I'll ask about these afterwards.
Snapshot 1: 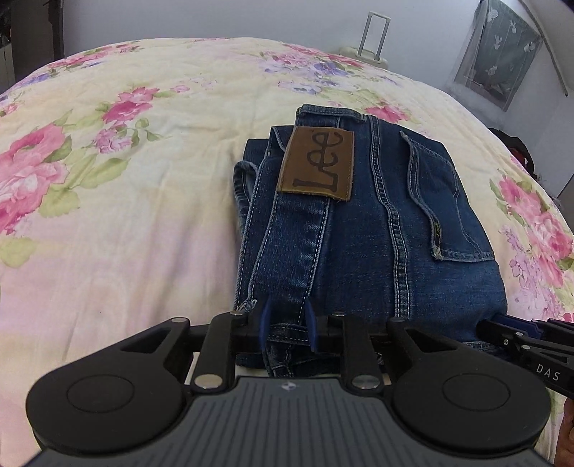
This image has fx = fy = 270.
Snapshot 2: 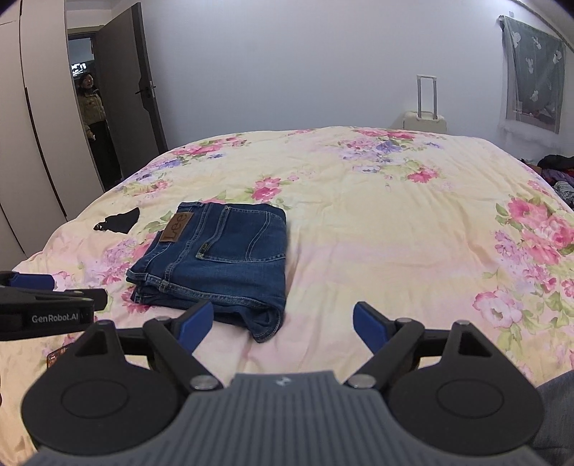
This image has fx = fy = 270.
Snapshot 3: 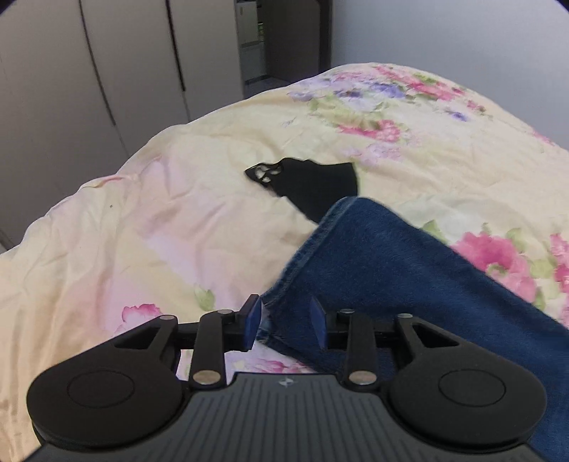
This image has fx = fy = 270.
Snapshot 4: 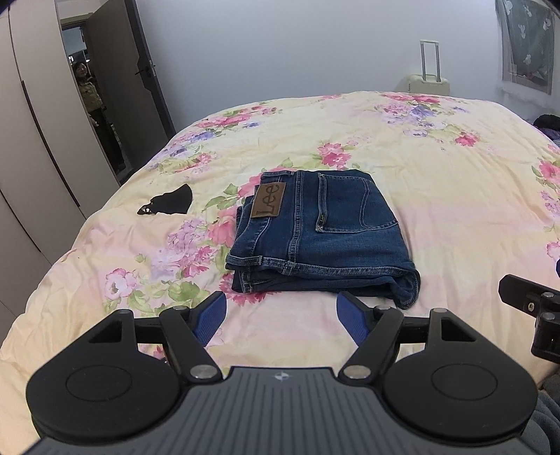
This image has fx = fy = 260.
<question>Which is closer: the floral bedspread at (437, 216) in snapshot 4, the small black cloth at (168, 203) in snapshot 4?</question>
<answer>The floral bedspread.</answer>
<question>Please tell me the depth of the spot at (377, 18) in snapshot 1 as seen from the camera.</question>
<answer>Approximately 126.9 cm.</answer>
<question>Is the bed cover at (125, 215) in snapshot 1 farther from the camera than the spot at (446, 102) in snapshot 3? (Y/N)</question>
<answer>N.</answer>
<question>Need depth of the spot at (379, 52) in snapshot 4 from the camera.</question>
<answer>Approximately 163.2 cm.</answer>
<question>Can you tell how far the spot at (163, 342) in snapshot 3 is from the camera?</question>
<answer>Approximately 7.6 cm.</answer>
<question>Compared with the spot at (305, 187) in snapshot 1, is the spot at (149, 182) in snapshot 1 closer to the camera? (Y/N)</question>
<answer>N.</answer>
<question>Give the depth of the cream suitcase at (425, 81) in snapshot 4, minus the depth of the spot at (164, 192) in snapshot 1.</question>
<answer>137.2 cm.</answer>
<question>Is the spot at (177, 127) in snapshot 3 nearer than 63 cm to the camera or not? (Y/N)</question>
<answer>Y.</answer>
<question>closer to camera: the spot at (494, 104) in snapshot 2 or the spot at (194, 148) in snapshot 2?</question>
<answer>The spot at (194, 148) in snapshot 2.</answer>
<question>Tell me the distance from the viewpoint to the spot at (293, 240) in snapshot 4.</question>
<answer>Approximately 35.6 cm.</answer>
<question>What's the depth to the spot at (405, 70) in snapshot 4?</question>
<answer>Approximately 167.8 cm.</answer>
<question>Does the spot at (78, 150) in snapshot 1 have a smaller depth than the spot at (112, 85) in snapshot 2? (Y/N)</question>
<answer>Y.</answer>
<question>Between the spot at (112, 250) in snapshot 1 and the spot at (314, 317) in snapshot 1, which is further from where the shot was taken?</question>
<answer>The spot at (112, 250) in snapshot 1.</answer>
